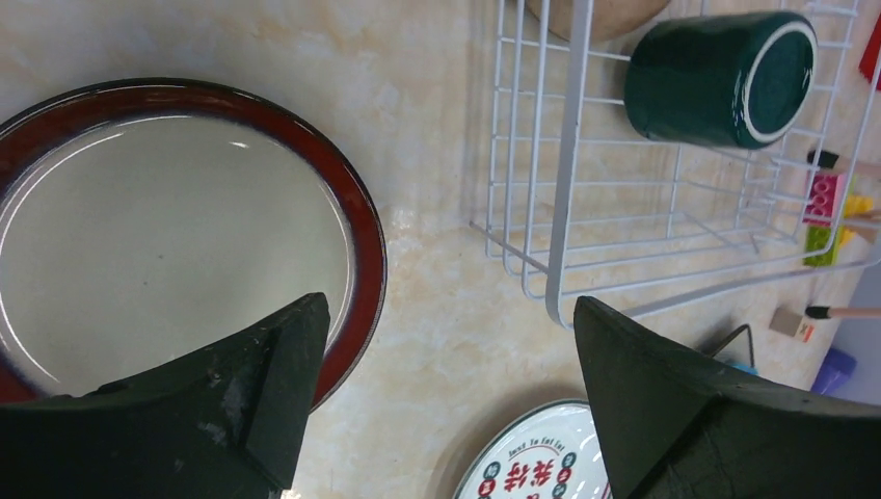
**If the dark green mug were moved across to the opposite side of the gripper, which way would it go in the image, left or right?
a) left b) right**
a

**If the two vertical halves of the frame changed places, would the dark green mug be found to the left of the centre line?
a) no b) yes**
b

